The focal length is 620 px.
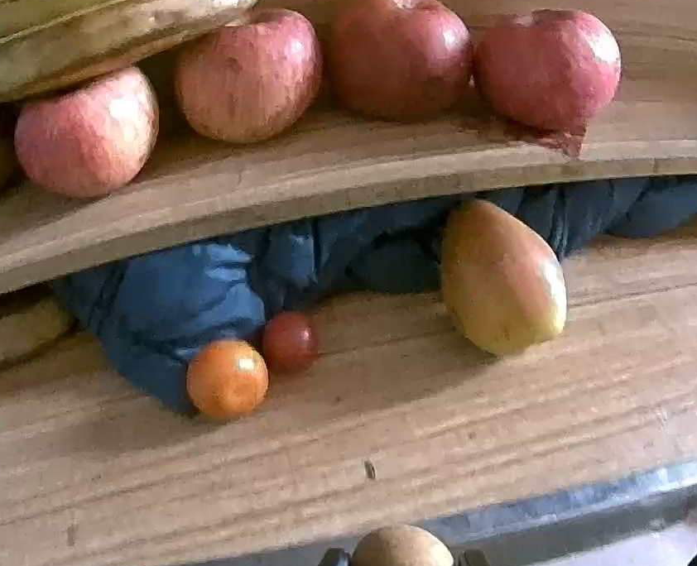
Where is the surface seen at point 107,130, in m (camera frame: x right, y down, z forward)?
(-0.098, -0.066, 0.233)

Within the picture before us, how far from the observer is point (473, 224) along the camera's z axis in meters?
0.260

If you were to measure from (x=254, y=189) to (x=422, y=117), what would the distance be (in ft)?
0.291

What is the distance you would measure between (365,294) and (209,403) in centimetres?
10.0

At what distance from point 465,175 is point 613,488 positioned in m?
0.145

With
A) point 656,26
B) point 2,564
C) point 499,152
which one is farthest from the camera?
point 656,26

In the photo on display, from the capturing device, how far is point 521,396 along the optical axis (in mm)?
254

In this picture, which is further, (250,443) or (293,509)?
(250,443)

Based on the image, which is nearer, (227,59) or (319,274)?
(227,59)

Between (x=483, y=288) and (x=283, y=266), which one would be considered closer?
(x=483, y=288)

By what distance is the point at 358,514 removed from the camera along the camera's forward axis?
0.715ft

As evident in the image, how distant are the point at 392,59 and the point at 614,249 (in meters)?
0.165

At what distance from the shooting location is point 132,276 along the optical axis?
0.835 ft

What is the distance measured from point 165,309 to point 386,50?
0.148 m

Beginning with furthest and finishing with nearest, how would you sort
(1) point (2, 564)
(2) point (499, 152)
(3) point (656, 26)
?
(3) point (656, 26), (2) point (499, 152), (1) point (2, 564)

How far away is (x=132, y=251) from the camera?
250 mm

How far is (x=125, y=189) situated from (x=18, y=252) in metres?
0.056

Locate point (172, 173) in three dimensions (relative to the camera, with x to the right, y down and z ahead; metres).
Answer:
(-0.080, -0.052, 0.271)

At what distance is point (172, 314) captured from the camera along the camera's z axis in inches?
10.09

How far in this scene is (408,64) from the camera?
0.262 m

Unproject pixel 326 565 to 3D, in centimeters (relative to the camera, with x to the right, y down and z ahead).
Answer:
(-0.5, 6.0, 12.1)

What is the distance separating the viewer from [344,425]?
0.815 feet

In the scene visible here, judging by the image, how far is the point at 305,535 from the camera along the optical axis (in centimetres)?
21.3
